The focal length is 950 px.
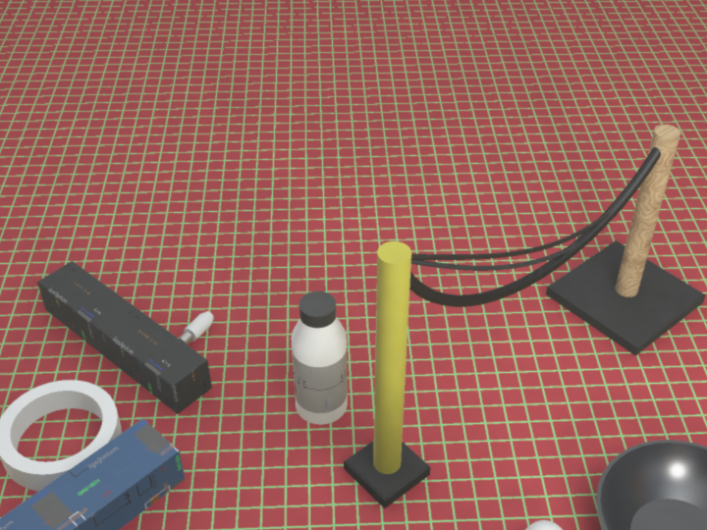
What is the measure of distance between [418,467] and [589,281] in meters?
0.289

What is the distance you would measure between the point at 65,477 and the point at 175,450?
86 mm

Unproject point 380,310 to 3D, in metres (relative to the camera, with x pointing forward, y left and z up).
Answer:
(0.655, -0.019, -0.032)

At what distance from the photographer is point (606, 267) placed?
0.961m

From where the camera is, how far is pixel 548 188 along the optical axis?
3.554 ft

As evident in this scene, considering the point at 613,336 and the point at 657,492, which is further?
the point at 613,336

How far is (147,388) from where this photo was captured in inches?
33.68

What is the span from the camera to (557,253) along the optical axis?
790mm

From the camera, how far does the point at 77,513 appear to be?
0.717 m

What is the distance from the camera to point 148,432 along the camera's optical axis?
2.542 feet

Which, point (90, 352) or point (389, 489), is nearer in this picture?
point (389, 489)

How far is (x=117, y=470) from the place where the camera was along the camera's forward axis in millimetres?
747

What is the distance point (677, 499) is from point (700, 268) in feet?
0.985

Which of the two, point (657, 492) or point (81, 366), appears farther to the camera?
point (81, 366)

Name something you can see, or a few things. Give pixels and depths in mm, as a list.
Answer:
- box [126,337]: 856 mm
- bottle [319,359]: 775 mm
- plug [196,327]: 900 mm

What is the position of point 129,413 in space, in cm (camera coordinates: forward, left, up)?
(84.0, 19.8, -13.2)

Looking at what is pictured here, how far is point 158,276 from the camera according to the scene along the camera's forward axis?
38.37 inches

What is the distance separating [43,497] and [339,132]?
1.964ft
